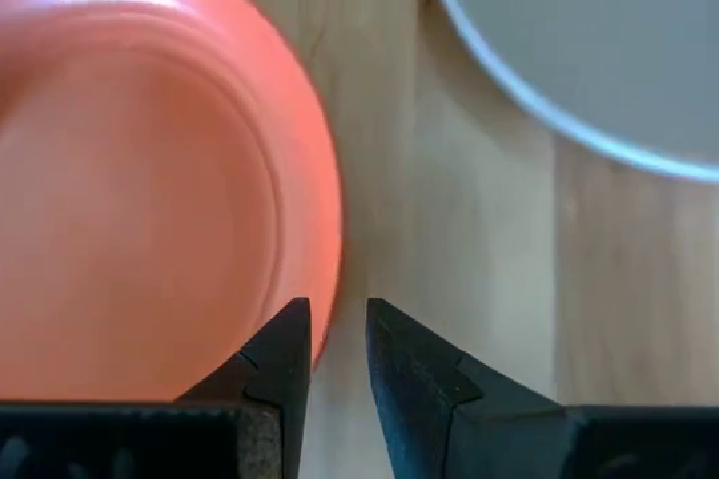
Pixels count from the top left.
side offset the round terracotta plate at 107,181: 0.084 m to the left
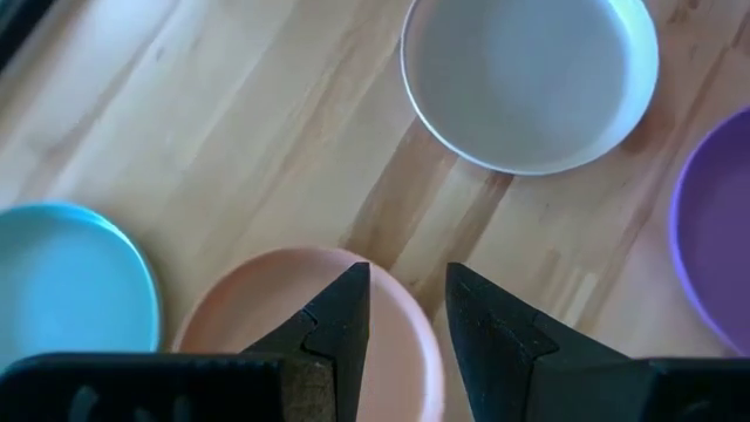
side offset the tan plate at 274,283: 0.086 m to the left
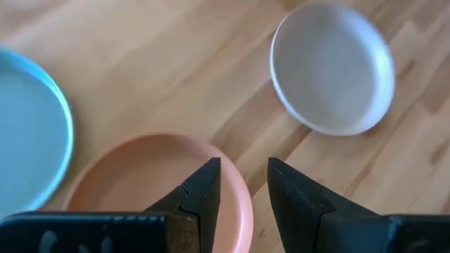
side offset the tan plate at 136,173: 0.107 m to the left
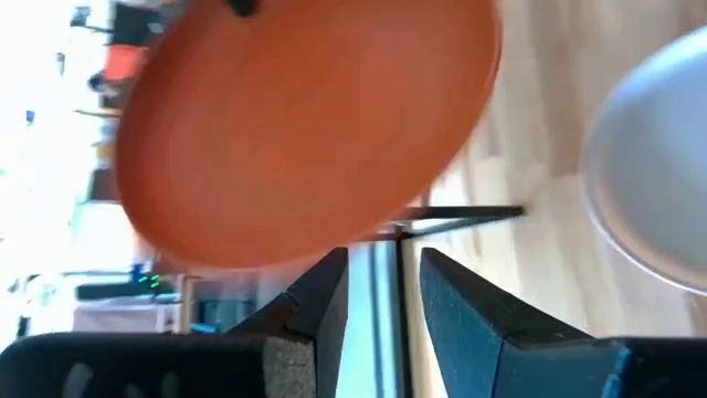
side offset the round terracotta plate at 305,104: 0.035 m to the left
